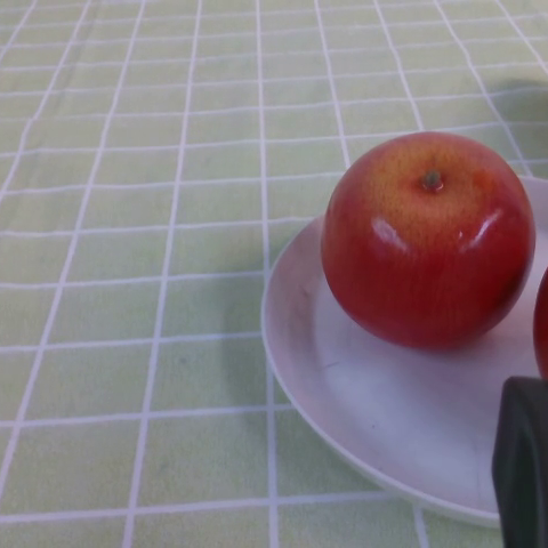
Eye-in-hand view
Test: the apple at <428, 236> width greater than 3.1 cm? Return a boolean.
true

How far away does the white plate sit from the point where this was shot, in cm? Leave out the unit.
25.8

